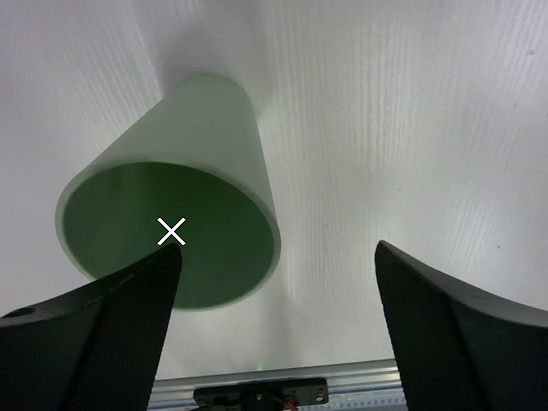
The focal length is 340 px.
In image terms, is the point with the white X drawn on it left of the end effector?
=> yes
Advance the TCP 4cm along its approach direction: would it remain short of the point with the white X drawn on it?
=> no
